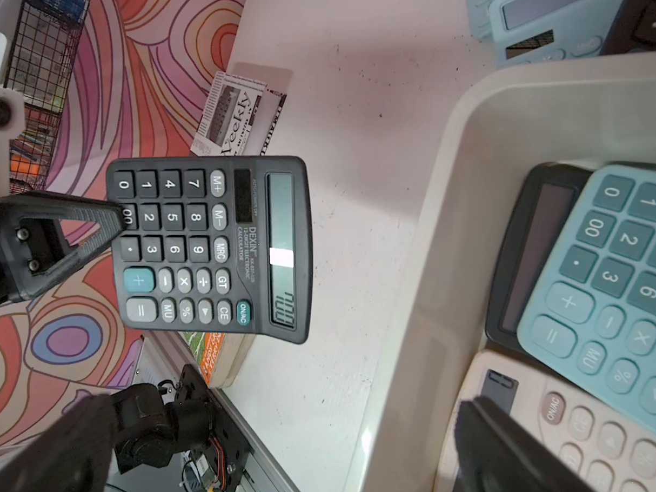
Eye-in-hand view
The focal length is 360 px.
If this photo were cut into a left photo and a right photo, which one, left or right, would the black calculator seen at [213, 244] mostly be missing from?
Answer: right
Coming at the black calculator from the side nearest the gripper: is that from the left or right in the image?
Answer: right
